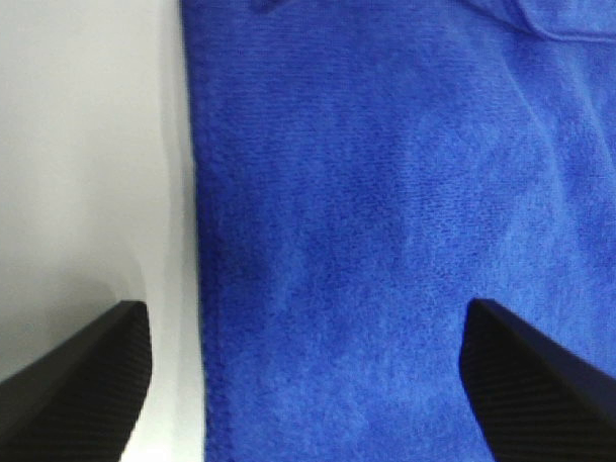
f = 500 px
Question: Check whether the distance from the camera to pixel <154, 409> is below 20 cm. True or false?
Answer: true

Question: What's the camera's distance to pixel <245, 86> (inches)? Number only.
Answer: 5.1

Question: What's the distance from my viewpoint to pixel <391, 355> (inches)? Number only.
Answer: 6.3

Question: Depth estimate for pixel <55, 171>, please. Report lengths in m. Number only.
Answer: 0.113

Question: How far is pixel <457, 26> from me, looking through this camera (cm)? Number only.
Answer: 16.2

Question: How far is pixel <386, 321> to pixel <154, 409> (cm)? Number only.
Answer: 7.2

